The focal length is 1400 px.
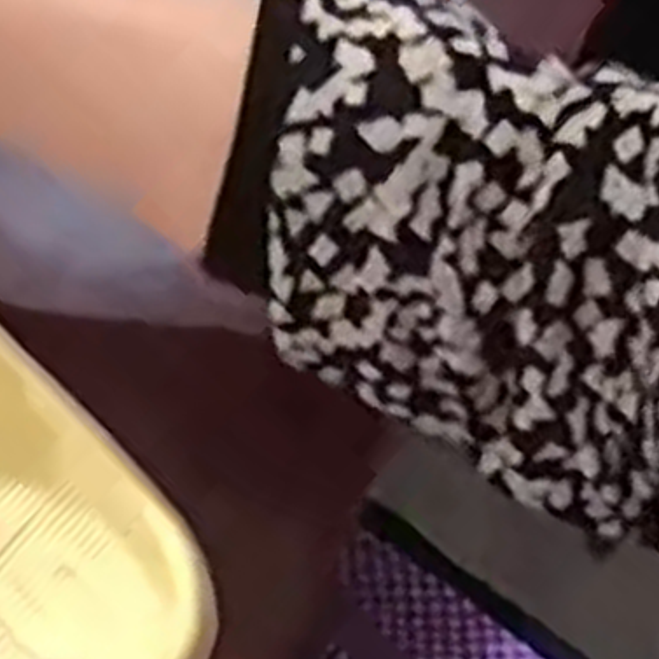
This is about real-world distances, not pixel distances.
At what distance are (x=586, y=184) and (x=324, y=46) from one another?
0.227 feet

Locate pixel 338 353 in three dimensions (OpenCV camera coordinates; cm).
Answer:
(0.2, 0.6, 36.4)

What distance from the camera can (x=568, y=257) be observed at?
12.97 inches

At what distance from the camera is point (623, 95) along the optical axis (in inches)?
12.82

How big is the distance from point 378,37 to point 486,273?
62mm

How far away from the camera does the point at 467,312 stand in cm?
34.1

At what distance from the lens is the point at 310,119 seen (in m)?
0.329

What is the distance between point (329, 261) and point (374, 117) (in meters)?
0.037

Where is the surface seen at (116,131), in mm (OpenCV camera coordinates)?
(-54, -51, 353)

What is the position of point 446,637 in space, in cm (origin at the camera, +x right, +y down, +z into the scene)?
(5.1, 13.7, 64.4)

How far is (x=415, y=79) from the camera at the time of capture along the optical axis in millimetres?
329

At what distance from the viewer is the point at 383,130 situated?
32.7 cm

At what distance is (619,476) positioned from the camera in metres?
0.348

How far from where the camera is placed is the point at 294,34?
1.108 ft

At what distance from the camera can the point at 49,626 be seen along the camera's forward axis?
0.381 metres

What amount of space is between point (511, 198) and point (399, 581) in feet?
1.155
